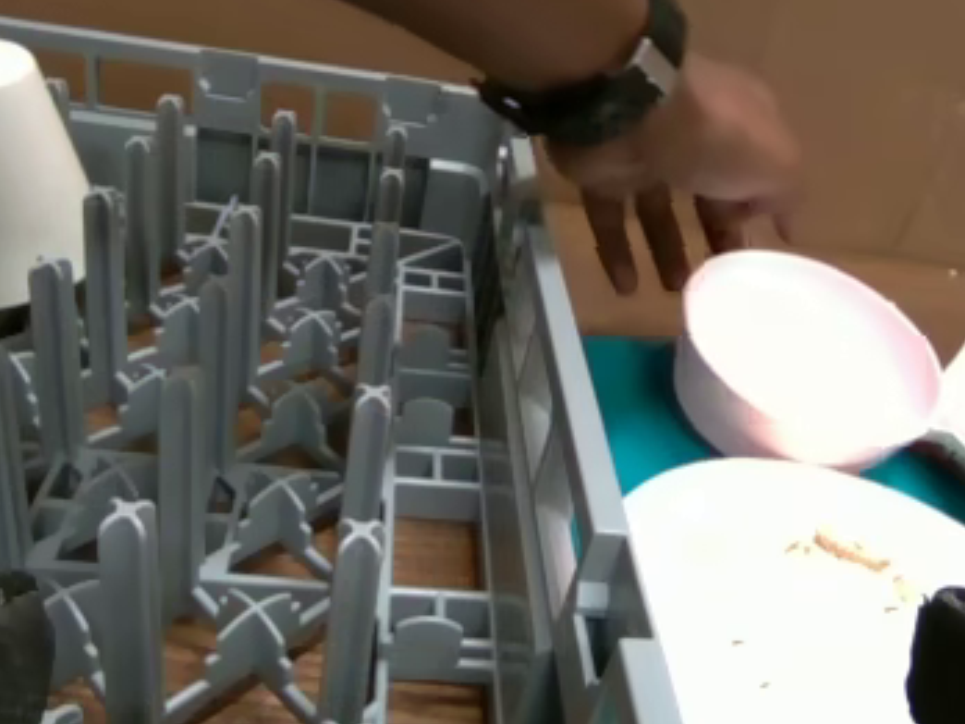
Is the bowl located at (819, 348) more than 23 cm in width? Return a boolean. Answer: False
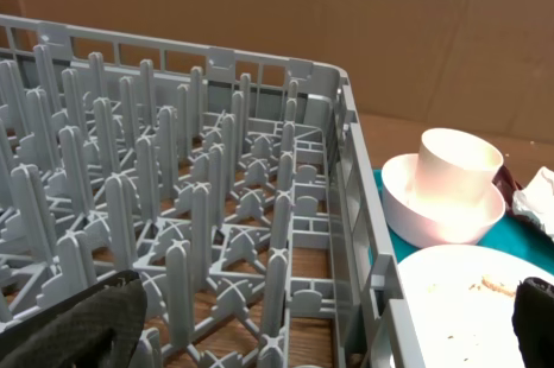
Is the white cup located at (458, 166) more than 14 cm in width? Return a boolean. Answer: False
